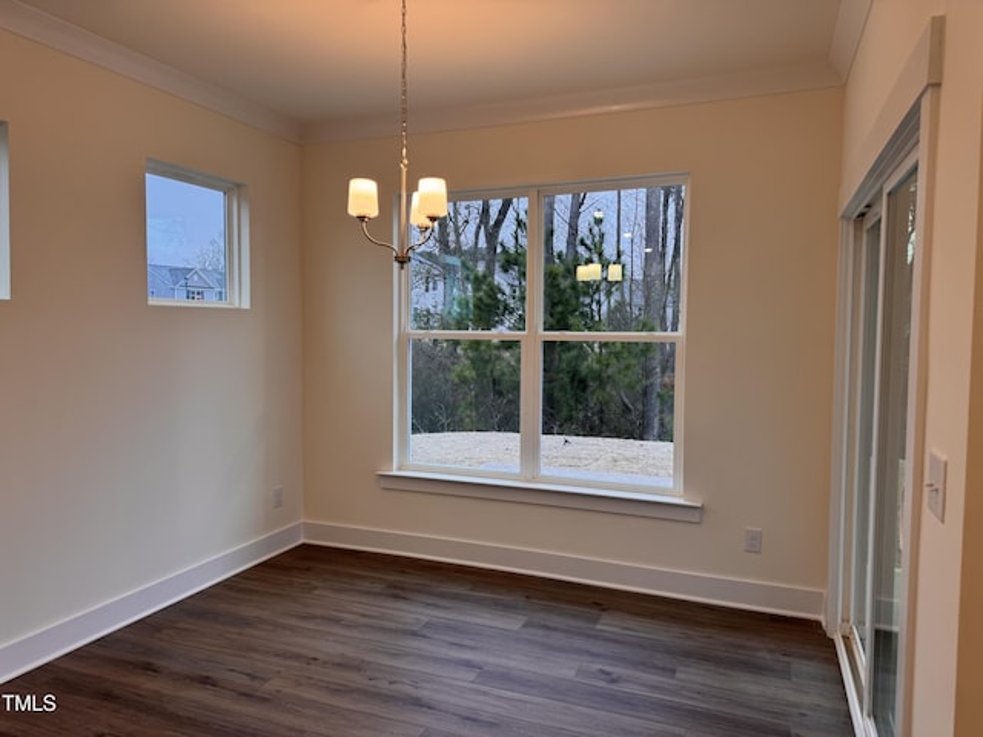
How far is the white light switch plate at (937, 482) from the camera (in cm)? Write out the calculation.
Opposite edges: (937, 452), (934, 517)
Real span ≈ 12.7 cm
Span in pixels = √((937 - 934)² + (517 - 452)²) = 65 px
Focal length ≈ 660 px
Depth = focal length × real span / span in pixels = 660 × 12.7 / 65 = 129.0 cm
